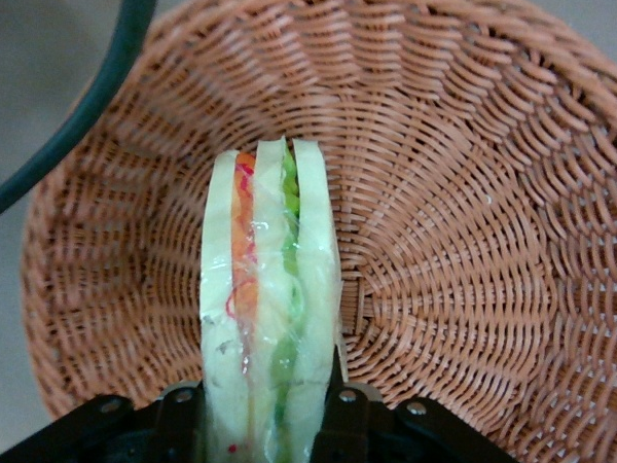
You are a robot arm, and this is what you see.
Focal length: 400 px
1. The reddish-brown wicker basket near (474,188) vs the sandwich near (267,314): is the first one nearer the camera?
no
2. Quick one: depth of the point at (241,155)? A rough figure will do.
approx. 6 in
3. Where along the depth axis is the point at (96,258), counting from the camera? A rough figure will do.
approx. 8 in
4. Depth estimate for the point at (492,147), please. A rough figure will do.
approx. 8 in
